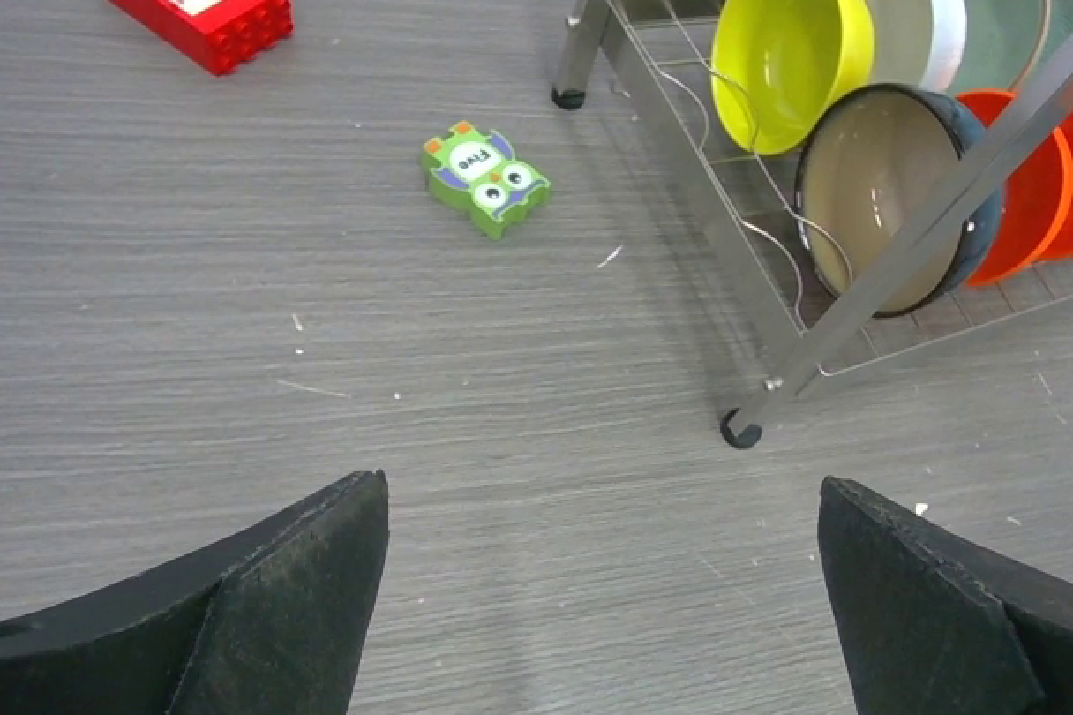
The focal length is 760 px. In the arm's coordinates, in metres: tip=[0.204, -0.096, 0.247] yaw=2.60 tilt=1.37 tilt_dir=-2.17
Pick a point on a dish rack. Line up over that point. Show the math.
Dish rack: at (830, 346)
Spot straight below the gripper: (476, 676)
Offset right in the image ≈ 0.142 m
Offset up in the image ≈ 0.137 m
Image right, in the arm's axes = (cos(yaw), sin(yaw)) = (cos(2.60), sin(2.60)) = (-0.857, 0.516)
Image up, in the arm's axes = (-sin(yaw), cos(yaw)) = (-0.516, -0.857)
Move = offset right × image right + offset up × image up = 0.142 × (-0.857, 0.516) + 0.137 × (-0.516, -0.857) = (-0.192, -0.044) m
Target = tip + move = (0.204, -0.096) + (-0.192, -0.044) = (0.012, -0.140) m
Distance to move = √((-0.192)² + (-0.044)²) = 0.197 m
Already lined up (within 0.02 m)? 0.197 ≥ 0.02, so no
